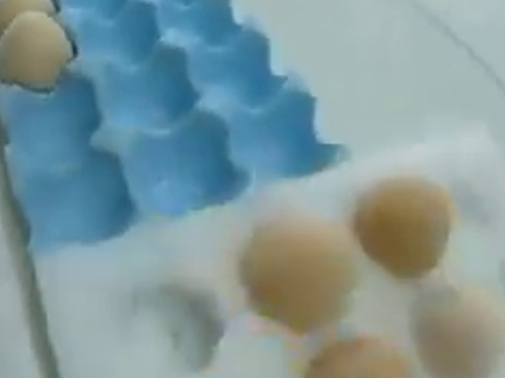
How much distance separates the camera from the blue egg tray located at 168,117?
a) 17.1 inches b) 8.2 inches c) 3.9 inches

b) 8.2 inches

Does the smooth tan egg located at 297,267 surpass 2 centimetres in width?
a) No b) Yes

b) Yes

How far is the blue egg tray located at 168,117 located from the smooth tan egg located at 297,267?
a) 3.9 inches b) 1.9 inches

a) 3.9 inches

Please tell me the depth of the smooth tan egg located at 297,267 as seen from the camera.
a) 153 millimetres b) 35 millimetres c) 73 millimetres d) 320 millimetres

a) 153 millimetres

